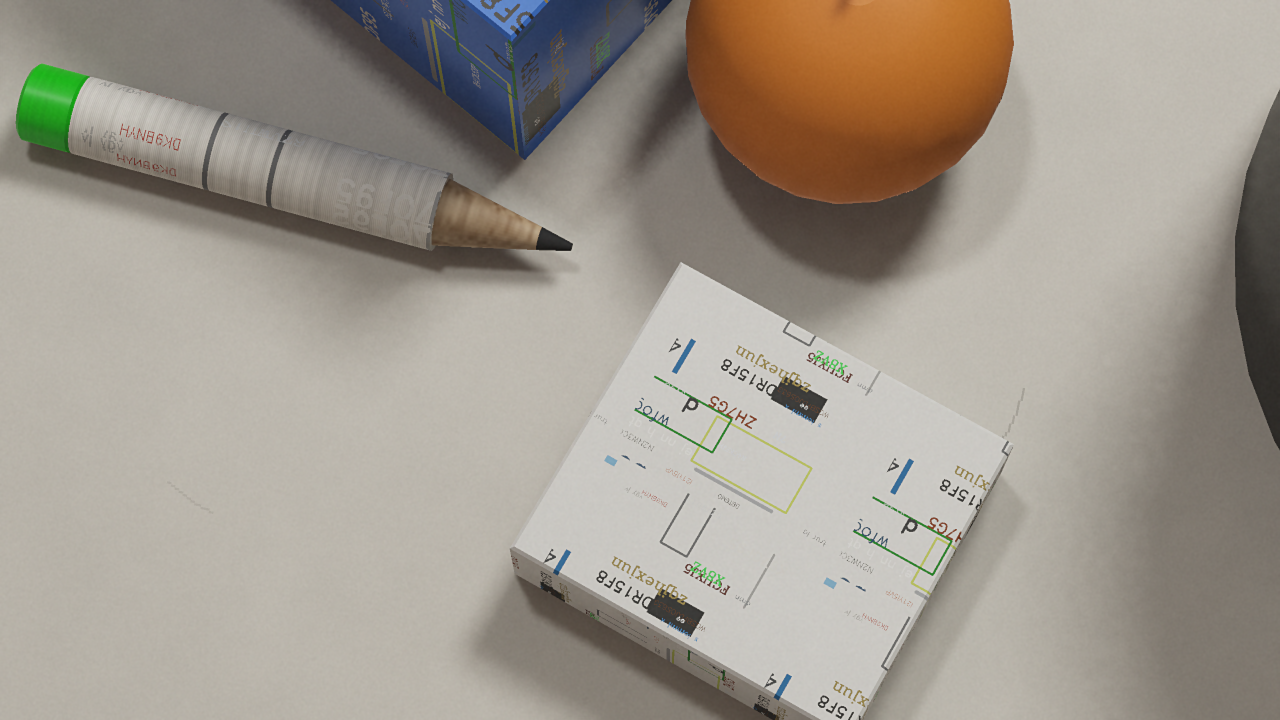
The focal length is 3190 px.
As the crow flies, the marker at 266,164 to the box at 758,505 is six inches.
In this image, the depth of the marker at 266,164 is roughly twenty-nine inches.
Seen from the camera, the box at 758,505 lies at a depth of twenty-eight inches.
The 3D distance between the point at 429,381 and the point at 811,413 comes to four inches.
